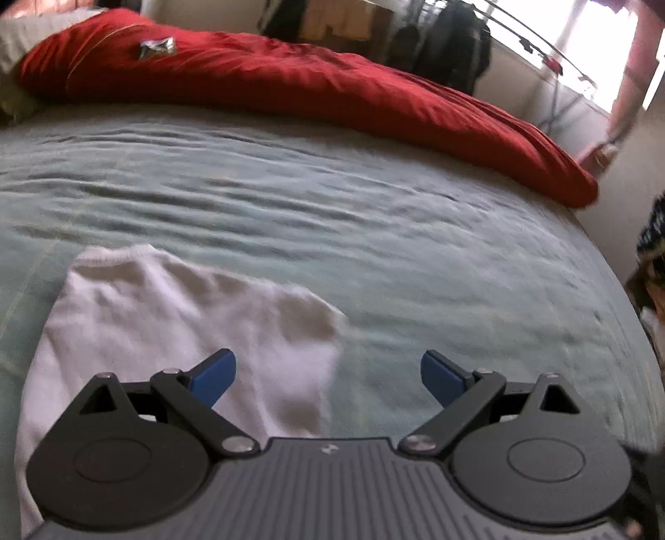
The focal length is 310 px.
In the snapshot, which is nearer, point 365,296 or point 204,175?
point 365,296

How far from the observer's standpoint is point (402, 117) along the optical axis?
58.8 centimetres

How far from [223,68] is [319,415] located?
625 mm

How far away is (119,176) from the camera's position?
318mm

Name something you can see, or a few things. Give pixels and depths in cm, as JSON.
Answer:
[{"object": "garment", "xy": [166, 332], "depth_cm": 18.1}]

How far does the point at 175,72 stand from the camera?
45.7 centimetres

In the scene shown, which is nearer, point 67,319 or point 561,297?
point 67,319

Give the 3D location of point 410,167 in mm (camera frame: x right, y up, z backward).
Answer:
(153, 215, -552)

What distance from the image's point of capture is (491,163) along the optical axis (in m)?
0.687

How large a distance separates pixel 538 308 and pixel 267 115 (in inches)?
23.33

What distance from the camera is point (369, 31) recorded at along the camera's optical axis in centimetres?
123.5

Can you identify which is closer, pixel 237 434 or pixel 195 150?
pixel 237 434

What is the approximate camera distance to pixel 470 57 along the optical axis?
108.4 cm

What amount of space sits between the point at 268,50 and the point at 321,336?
0.807 meters

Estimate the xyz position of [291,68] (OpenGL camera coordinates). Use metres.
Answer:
(-0.082, 0.445, -0.537)

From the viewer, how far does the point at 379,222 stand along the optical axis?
1.302 ft

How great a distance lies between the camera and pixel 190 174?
1.170 ft

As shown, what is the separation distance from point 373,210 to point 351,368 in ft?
0.793
